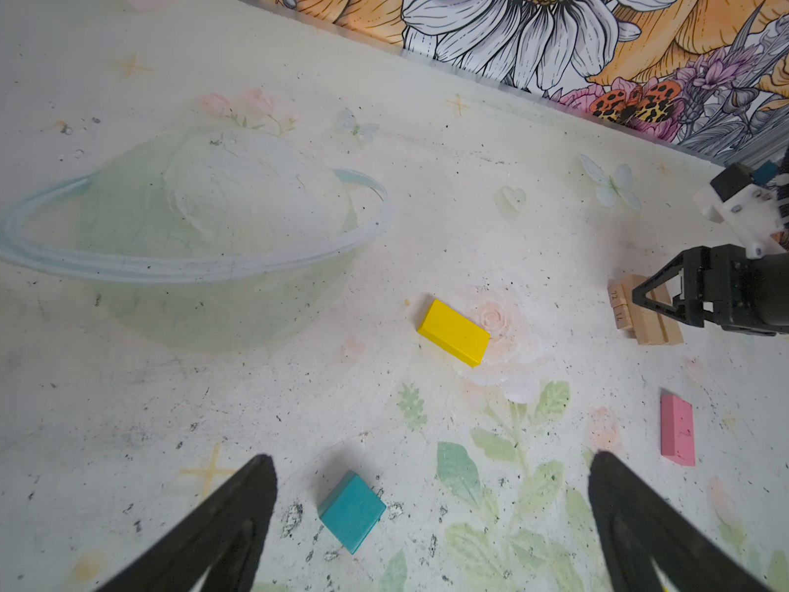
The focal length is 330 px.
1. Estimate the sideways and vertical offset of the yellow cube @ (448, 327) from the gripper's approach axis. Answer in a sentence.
The sideways and vertical offset from the gripper's axis to the yellow cube @ (448, 327) is 1.5 cm right and 7.5 cm down.
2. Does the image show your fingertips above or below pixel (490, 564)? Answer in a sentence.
In the image, the fingertips are above pixel (490, 564).
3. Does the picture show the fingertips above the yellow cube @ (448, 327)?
No.
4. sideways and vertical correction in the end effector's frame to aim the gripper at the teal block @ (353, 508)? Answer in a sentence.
To line the gripper up with the teal block @ (353, 508) in its own frame, it should move 5.0 cm left and 12.3 cm down.
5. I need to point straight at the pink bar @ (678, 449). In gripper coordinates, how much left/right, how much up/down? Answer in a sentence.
To center the pink bar @ (678, 449) on the tool axis, the gripper moves 25.1 cm right and 20.3 cm down.
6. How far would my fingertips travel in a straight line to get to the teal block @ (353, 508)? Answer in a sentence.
The teal block @ (353, 508) is located 14.9 cm from the end effector's fingertips.
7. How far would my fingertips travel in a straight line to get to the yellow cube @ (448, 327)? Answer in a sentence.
The yellow cube @ (448, 327) is located 20.0 cm from the end effector's fingertips.
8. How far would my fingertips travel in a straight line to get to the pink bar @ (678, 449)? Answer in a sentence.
The pink bar @ (678, 449) is located 36.4 cm from the end effector's fingertips.
